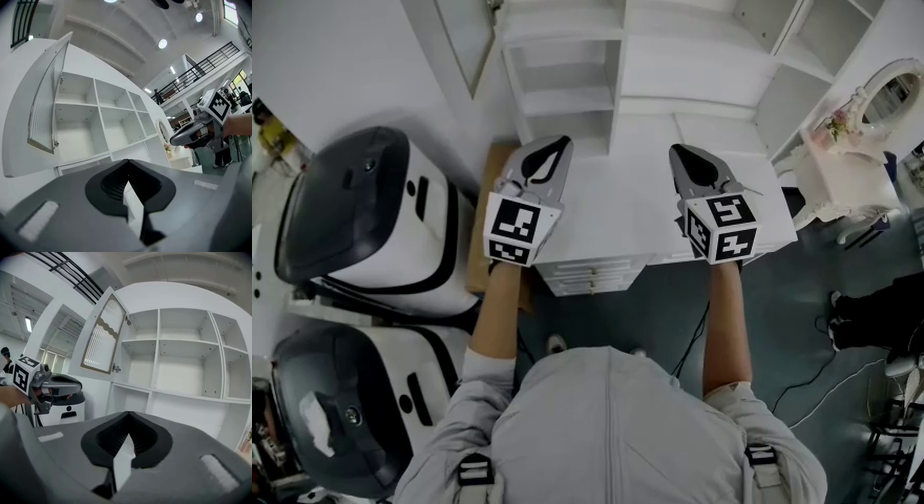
From the lens, the cabinet hinge near <116, 368> is about fifty-two centimetres away.
The photo places point <188, 370> at a depth of forty-eight centimetres.
The distance between the camera and point <170, 417> comes out to fifty centimetres.
The segment joining point <139, 366> and the cabinet hinge near <116, 368> has a length of twenty-six centimetres.
Seen from the camera, point <139, 366> lies at a depth of sixty-eight centimetres.
In the comparison between point <77, 415> and point <187, 321>, the closer to the camera is point <187, 321>.
From the viewpoint of this photo, point <87, 395> is one hundred four centimetres away.
By my estimate, point <179, 410> is forty-seven centimetres from the camera.
